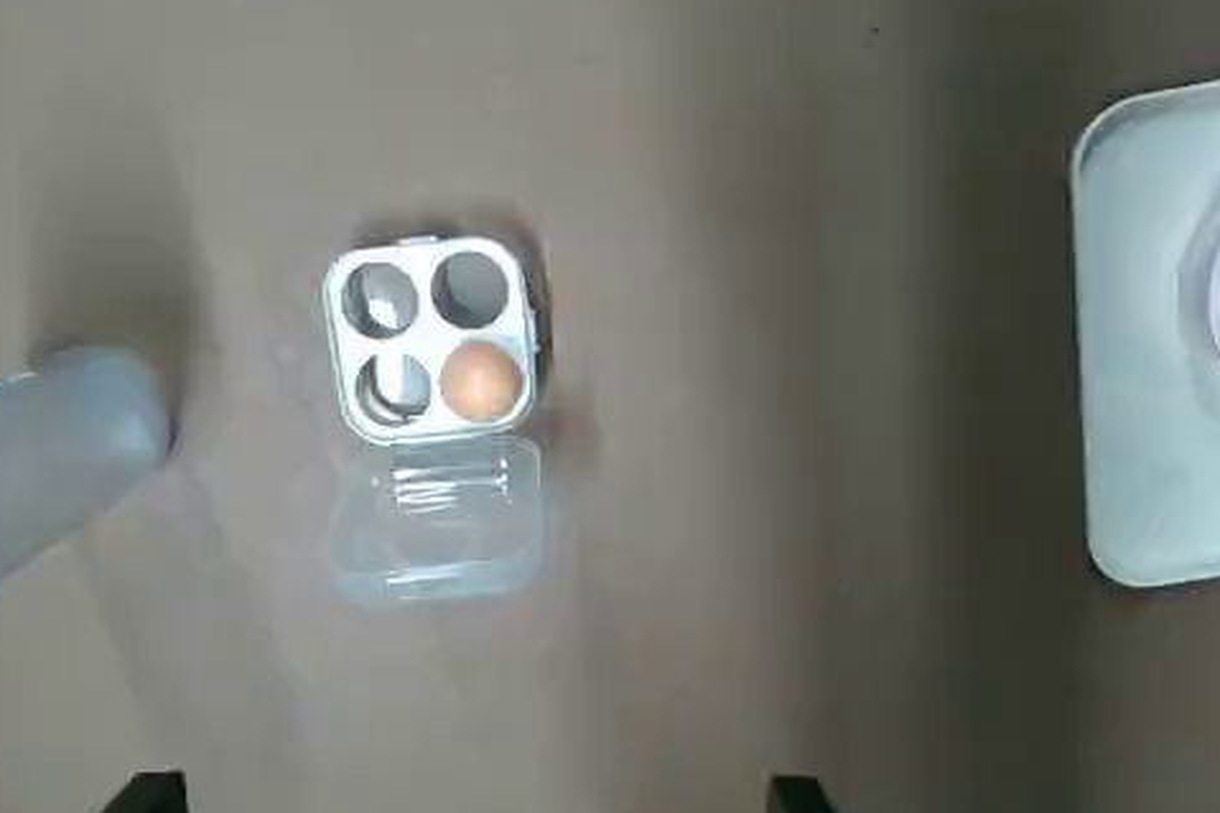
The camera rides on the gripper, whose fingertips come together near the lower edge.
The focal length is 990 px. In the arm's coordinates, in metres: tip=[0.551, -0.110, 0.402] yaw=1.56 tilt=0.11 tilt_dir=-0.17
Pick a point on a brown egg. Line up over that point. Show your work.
Brown egg: at (477, 373)
Going straight down, the gripper lands at: (546, 391)
Offset right in the picture: about -0.033 m
Offset up in the picture: about 0.018 m
Picture right, in the arm's axes = (cos(yaw), sin(yaw)) = (cos(1.56), sin(1.56)) = (0.011, 1.000)
Picture up, in the arm's axes = (-sin(yaw), cos(yaw)) = (-1.000, 0.011)
Move = offset right * picture right + offset up * picture up = -0.033 * (0.011, 1.000) + 0.018 * (-1.000, 0.011) = (-0.018, -0.033) m
Target = tip + move = (0.551, -0.110) + (-0.018, -0.033) = (0.533, -0.143) m
Length of the move = sqrt((-0.018)^2 + (-0.033)^2) = 0.038 m
Lined up to begin with (within 0.02 m)? 0.038 >= 0.02, so no
